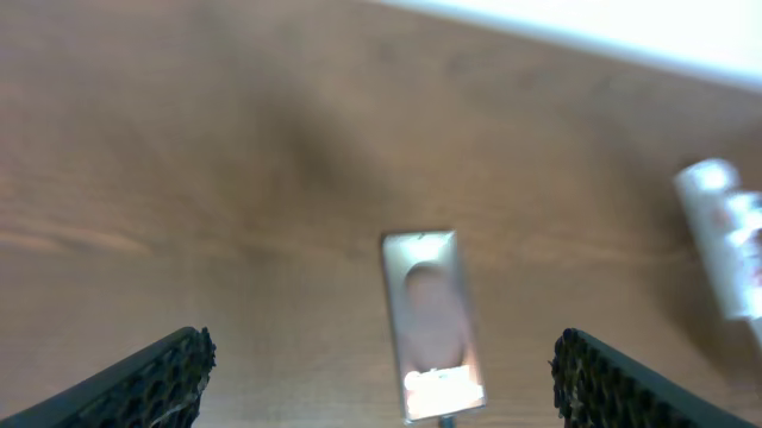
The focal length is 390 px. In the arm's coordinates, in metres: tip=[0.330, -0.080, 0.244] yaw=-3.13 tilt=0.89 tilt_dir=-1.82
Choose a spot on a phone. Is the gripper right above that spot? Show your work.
Phone: at (430, 307)
Where the gripper would land: (286, 367)
Error right in the image ≈ 0.129 m
Error up in the image ≈ 0.056 m
Image right, in the arm's axes = (cos(yaw), sin(yaw)) = (cos(-3.13), sin(-3.13)) = (-1.000, -0.012)
Image up, in the arm's axes = (-sin(yaw), cos(yaw)) = (0.012, -1.000)
Move = error right * image right + error up * image up = 0.129 * (-1.000, -0.012) + 0.056 * (0.012, -1.000) = (-0.128, -0.058) m
Target = tip + move = (0.330, -0.080) + (-0.128, -0.058) = (0.202, -0.138) m
Length of the move = sqrt((-0.128)^2 + (-0.058)^2) = 0.141 m
Lined up (within 0.02 m)? 0.141 >= 0.02, so no
